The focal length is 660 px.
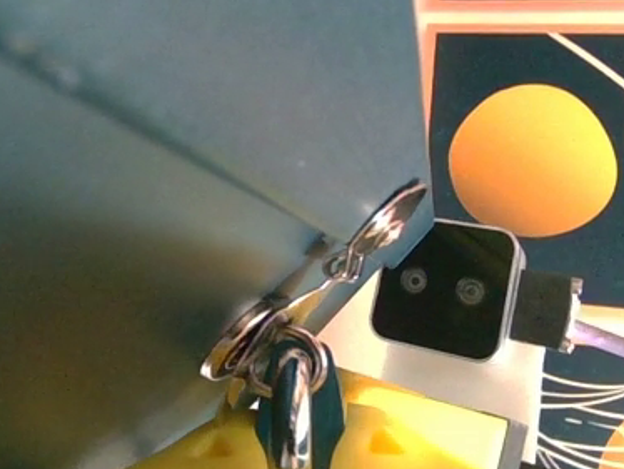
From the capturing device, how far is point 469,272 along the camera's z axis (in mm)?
210

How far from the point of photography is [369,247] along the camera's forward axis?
0.102 metres

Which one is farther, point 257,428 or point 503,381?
point 503,381

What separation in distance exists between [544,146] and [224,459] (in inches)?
28.72

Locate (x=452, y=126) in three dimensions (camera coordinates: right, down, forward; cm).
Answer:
(16.3, -12.6, 76.7)

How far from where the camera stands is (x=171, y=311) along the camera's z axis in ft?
0.231

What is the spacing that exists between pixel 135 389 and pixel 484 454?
3.14 inches

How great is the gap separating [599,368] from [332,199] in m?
0.698

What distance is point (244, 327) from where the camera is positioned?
0.088 m

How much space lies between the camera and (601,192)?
72.4cm

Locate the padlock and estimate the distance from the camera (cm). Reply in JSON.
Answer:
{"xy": [326, 413], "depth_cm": 8.5}

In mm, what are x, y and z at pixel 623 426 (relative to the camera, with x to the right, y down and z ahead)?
(315, 194, 685)

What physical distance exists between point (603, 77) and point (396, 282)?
63.5 cm

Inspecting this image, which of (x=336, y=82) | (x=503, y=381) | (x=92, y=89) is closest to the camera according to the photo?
(x=92, y=89)

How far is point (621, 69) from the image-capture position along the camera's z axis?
0.739 m

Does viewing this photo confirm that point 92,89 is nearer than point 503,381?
Yes

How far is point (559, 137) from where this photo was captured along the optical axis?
0.742 metres

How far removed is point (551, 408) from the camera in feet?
2.299
